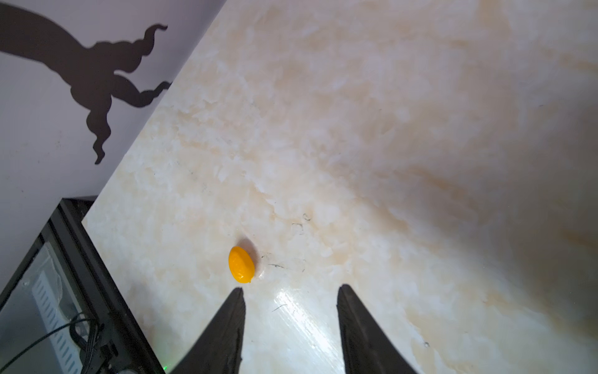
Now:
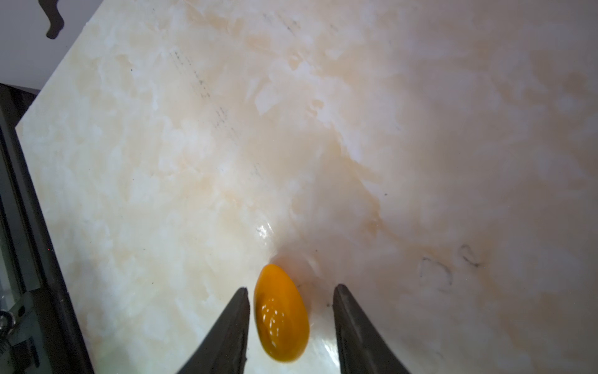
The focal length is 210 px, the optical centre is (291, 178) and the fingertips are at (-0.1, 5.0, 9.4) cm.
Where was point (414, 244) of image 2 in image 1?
[288, 219]
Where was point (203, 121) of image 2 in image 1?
[195, 191]
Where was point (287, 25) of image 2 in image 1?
[226, 141]
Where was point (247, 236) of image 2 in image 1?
[223, 238]
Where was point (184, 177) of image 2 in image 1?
[189, 220]
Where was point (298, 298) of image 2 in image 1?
[249, 258]
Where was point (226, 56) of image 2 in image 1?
[202, 159]
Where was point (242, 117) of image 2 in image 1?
[213, 184]
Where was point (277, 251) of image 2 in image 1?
[238, 241]
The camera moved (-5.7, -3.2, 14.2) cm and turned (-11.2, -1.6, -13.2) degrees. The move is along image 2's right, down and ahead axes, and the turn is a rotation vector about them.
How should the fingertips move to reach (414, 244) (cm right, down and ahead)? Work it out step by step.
Same point in image 1: (288, 219)
Lens distortion: small
Corrected for the turn = (288, 219) rotated by (11.2, 1.6, 13.2) degrees = (289, 177)
Shift in x = 289 - 414 = -125 px
Pixels from centre = 289 - 291 = -2 px
Depth = (focal length * move right - pixels from centre * move ahead) / shift = (210 * (-5.7) - (-2) * 14.2) / (-125) = (-1197 - (-28.4)) / (-125) = -1168.6 / (-125) = 9.3 cm
Right of the camera = (x - centre x) * depth / focal length = (414 - 291) * 9.3 / 210 = 5.4 cm
Down from the camera = (y - centre y) * depth / focal length = (244 - 178) * 9.3 / 210 = 2.9 cm
From the fingertips = (right, down, depth) - fingertips = (5.4, 2.9, 9.3) - (-0.1, 5.0, 9.4) = (5.5, -2.1, -0.1) cm
Between the fingers? no
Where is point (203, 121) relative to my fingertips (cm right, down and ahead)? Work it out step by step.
Same point in image 1: (195, 191)
Lens distortion: small
Corrected for the turn = (195, 191) rotated by (11.2, 1.6, 13.2) degrees = (205, 128)
Shift in y = 128 - 121 = 7 px, too small to triangulate
Depth ~ 13.6 cm
Right of the camera ~ -5.7 cm
Down from the camera ~ -3.4 cm
From the fingertips = (right, down, depth) - fingertips = (-5.7, -3.4, 13.6) - (-0.1, 5.0, 9.4) = (-5.6, -8.4, 4.2) cm
Between the fingers? no
